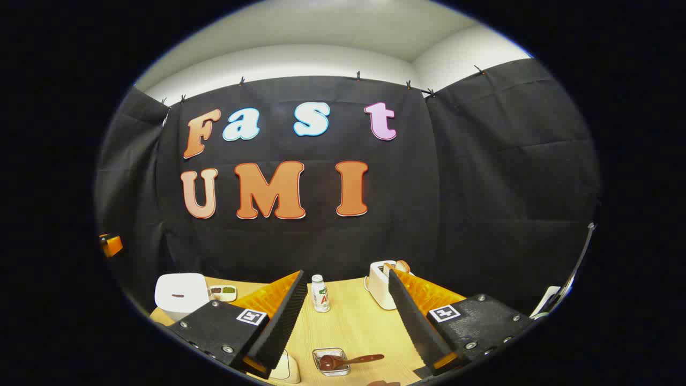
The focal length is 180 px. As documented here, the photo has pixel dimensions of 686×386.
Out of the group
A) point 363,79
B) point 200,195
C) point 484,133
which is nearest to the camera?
point 484,133

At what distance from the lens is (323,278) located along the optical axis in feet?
2.834

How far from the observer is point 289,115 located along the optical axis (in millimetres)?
822

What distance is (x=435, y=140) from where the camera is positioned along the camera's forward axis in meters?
0.961

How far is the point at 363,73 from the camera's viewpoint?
105.8 centimetres

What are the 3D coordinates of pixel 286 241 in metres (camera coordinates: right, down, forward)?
(-0.302, 0.267, 0.830)

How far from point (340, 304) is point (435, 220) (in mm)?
787

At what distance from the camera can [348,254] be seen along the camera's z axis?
886 millimetres

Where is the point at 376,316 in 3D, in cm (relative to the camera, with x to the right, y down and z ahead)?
(11.3, 49.3, 46.8)

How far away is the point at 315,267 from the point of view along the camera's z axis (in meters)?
0.856

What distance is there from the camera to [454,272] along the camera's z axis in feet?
2.501

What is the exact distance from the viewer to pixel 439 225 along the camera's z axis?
961 mm

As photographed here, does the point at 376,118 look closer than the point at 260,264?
No

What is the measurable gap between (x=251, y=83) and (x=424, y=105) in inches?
47.57

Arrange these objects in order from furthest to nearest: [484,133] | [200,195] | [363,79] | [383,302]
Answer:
[363,79] → [200,195] → [484,133] → [383,302]

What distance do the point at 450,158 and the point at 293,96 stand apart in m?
1.017

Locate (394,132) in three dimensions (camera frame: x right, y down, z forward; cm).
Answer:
(29.5, -43.3, 93.1)

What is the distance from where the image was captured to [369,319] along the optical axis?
452 millimetres

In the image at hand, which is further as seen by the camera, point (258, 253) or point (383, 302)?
point (258, 253)

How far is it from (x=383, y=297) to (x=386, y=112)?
3.533 ft

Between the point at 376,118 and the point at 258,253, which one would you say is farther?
the point at 376,118

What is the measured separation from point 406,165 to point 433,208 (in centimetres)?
34.8

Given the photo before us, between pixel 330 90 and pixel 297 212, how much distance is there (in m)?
0.839
